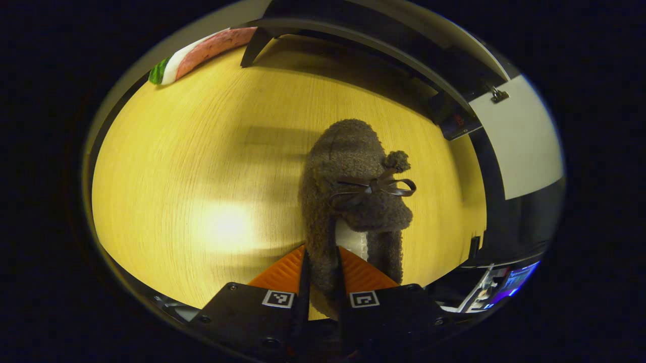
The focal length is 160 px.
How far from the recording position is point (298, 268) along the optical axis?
0.331ft

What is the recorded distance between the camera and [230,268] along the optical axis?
0.406 ft

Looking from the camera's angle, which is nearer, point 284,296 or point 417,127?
point 284,296

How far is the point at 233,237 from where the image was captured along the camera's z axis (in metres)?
0.13

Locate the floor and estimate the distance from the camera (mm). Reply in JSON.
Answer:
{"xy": [202, 177], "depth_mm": 138}

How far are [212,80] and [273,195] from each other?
24.3 centimetres

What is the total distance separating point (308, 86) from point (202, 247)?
0.29m

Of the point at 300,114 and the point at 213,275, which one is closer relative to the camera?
the point at 213,275

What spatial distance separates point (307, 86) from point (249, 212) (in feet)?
0.74

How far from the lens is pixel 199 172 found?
0.451 ft

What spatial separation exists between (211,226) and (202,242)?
2.3cm

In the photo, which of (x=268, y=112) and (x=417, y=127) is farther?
(x=417, y=127)

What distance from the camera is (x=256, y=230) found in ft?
0.47

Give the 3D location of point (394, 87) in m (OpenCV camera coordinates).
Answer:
(0.179, -0.276, 0.308)

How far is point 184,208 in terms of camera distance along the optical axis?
0.12m

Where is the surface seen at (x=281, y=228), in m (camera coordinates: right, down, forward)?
(-0.042, 0.050, 0.153)

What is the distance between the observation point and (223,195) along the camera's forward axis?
14.2 centimetres

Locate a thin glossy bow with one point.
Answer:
(376,187)

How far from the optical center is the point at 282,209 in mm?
158
